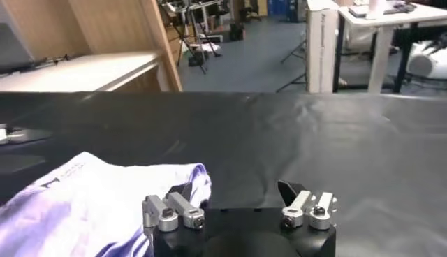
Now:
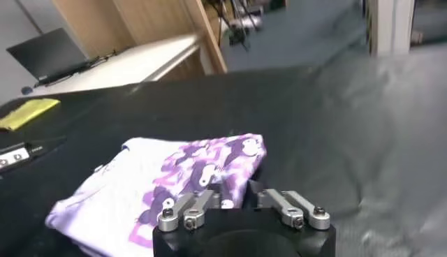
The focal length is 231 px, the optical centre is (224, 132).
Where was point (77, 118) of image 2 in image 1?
[17, 120]
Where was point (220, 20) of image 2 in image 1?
[181, 42]
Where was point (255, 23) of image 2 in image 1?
[215, 49]
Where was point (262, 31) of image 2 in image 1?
[220, 57]
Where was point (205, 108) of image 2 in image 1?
[156, 121]
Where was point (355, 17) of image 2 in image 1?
[299, 59]
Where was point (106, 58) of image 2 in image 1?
[55, 61]
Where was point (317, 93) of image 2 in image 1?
[250, 117]
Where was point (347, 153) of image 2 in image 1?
[263, 164]
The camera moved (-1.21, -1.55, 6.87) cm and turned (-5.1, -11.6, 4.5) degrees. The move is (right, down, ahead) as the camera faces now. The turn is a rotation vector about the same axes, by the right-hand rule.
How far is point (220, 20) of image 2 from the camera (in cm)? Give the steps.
Same point in image 1: (181, 42)
Lens distortion: small
Without the rotation = (181, 42) rotated by (5.1, 11.6, -4.5) degrees = (220, 21)
Disparity in y = 21 - 20 = 1 px, too small to triangulate
Depth by eye ≈ 383.5 cm
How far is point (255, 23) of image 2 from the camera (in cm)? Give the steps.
Same point in image 1: (215, 49)
Lens distortion: small
Without the rotation = (215, 49) rotated by (5.1, 11.6, -4.5) degrees = (255, 23)
Disparity in x = 255 - 255 = 0 px, too small to triangulate
Depth by eye ≈ 407.4 cm
